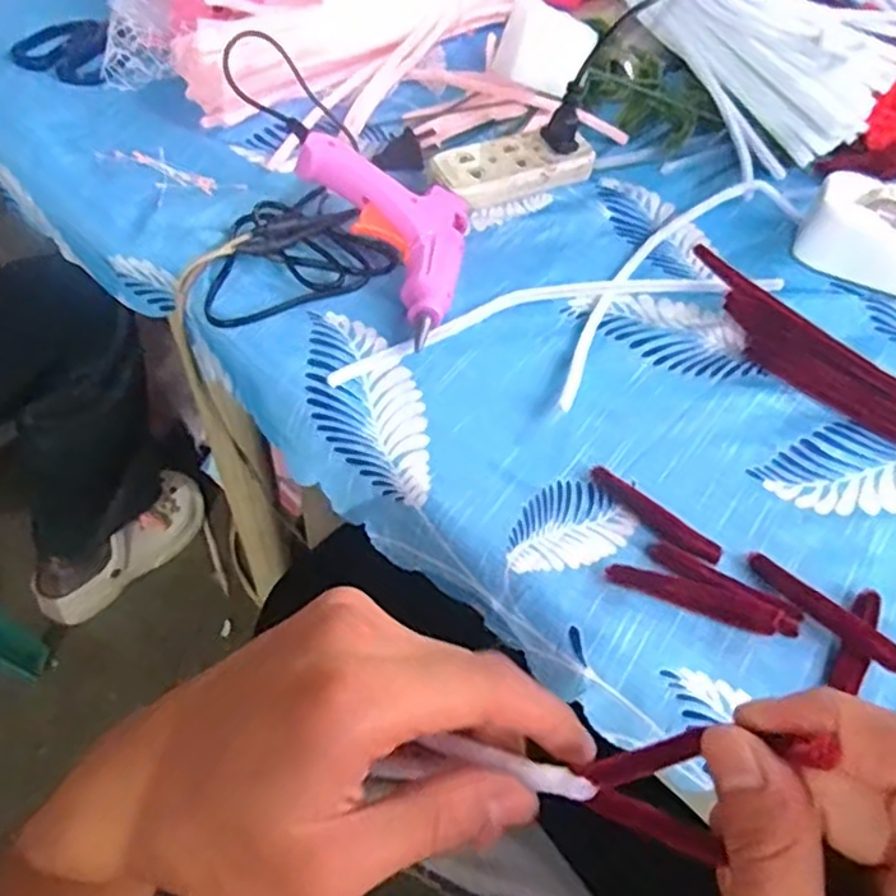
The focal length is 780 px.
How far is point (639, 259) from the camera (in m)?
0.475
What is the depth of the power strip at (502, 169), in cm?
51.7
